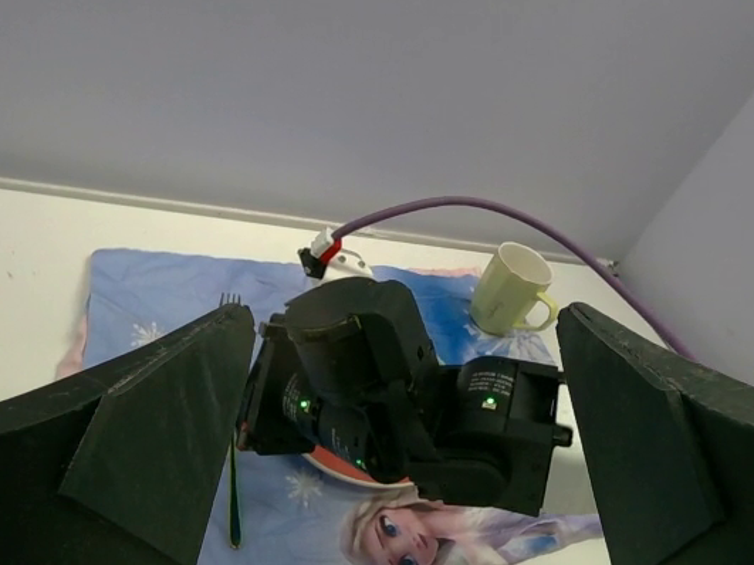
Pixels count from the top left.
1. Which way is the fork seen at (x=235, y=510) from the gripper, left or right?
left
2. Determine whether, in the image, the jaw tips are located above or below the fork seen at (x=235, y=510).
above
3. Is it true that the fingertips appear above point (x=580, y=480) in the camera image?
yes
